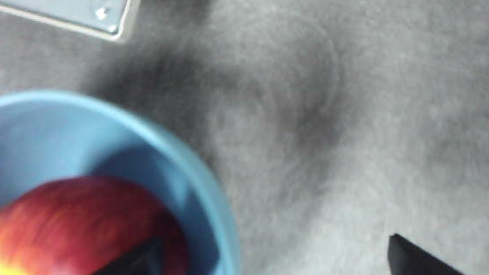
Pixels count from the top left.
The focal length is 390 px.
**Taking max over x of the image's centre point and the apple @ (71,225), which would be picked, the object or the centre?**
the centre

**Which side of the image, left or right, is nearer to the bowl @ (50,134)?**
left

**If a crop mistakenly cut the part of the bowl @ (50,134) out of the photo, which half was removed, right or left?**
left

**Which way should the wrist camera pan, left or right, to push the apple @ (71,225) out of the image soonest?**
right

